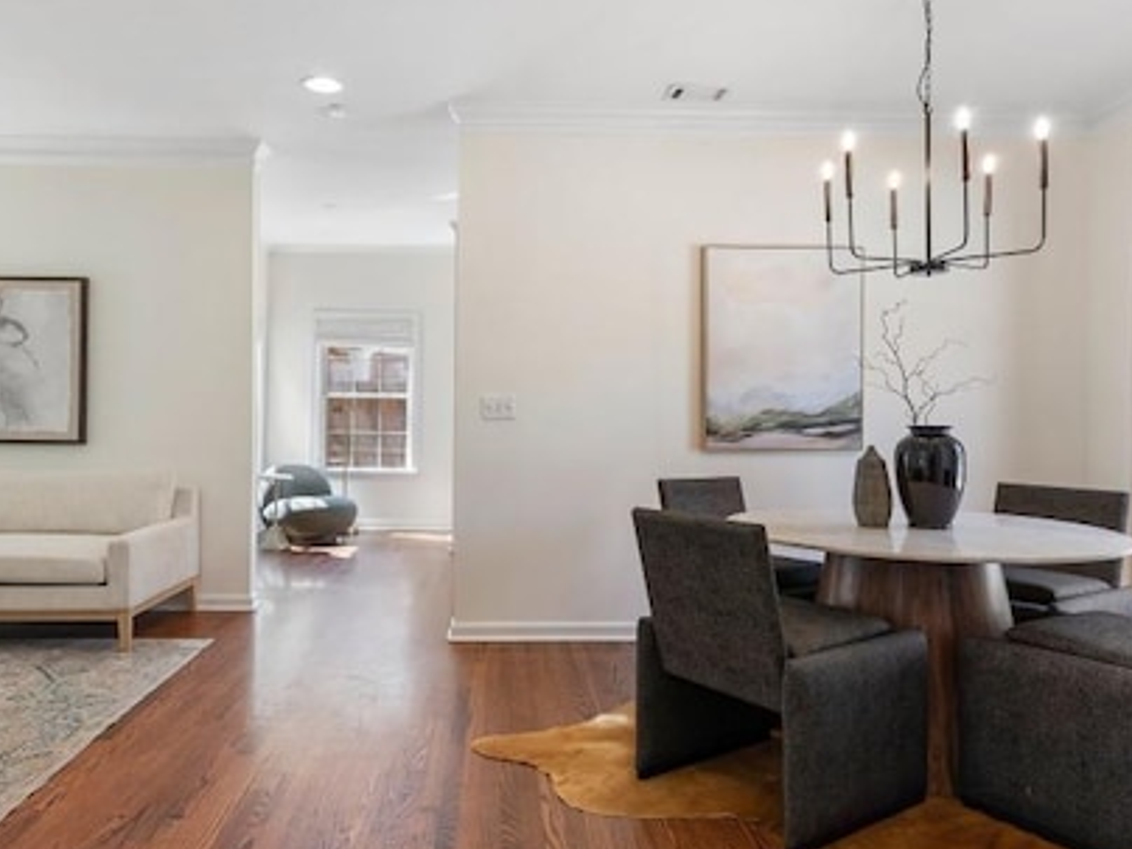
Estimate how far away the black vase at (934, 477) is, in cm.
270.9
